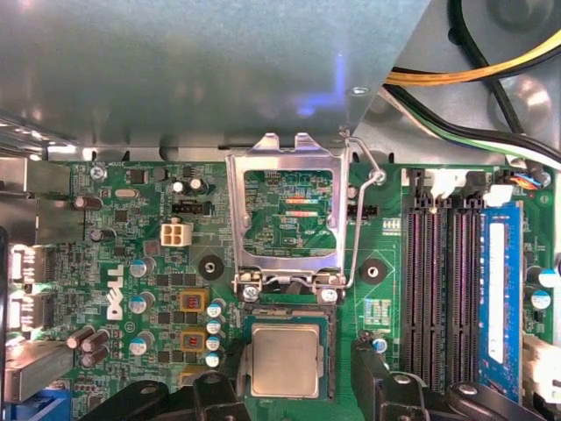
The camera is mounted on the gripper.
The depth at the point at (286, 42) is 6.8 cm.
The distance between the camera and the lever located at (358, 219) comes out to 14.5 cm.
The point at (295, 95) lies at a distance from the point at (389, 272) of about 9.7 cm.
The depth at the point at (460, 320) is 15.1 cm.
Of the point at (295, 95) and the point at (536, 310), the one in front from the camera's view is the point at (295, 95).
In this image, the depth of the socket located at (287, 310) is roughly 15.8 cm.
